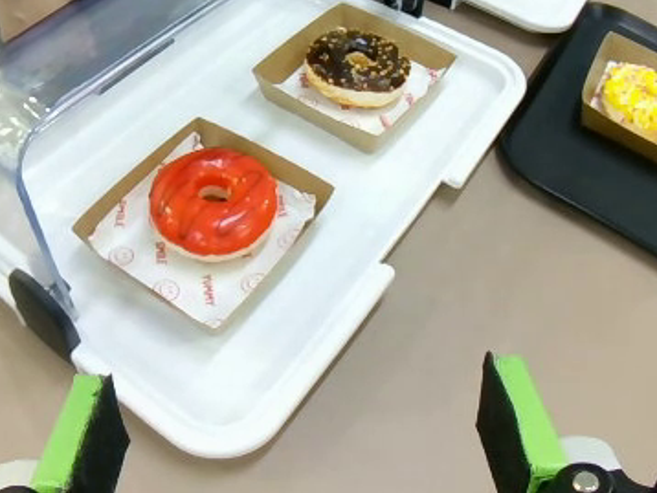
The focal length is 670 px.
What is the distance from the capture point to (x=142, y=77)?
1.862ft

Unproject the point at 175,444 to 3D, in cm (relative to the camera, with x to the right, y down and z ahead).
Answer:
(-8.6, 11.6, 36.8)

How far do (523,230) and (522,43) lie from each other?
0.837 ft

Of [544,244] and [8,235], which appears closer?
[8,235]

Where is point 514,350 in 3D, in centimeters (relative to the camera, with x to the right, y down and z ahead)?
(13.2, 7.5, 45.6)

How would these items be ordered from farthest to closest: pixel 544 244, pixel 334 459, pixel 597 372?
1. pixel 544 244
2. pixel 597 372
3. pixel 334 459

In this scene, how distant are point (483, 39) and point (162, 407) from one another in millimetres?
496

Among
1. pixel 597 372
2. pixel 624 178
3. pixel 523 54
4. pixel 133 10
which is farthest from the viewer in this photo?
pixel 523 54

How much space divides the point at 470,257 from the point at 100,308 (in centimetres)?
27.3

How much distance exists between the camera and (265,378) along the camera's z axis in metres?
0.421

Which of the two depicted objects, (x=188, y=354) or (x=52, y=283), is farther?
(x=188, y=354)

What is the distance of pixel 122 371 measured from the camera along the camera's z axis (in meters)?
0.390

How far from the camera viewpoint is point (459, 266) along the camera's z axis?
1.618 feet

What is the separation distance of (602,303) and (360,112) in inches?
10.03

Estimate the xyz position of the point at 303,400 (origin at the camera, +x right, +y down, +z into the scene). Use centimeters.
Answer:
(-1.5, 9.9, 42.1)

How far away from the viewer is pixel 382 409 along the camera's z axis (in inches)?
16.63

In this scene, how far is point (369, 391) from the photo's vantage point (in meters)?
0.430

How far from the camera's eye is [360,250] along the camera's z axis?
48.8 cm

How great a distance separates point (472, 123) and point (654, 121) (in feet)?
0.587

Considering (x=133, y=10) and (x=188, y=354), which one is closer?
(x=133, y=10)

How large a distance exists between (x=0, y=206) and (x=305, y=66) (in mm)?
306

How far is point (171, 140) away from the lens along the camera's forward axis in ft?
1.615

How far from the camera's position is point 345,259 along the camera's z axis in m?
0.481
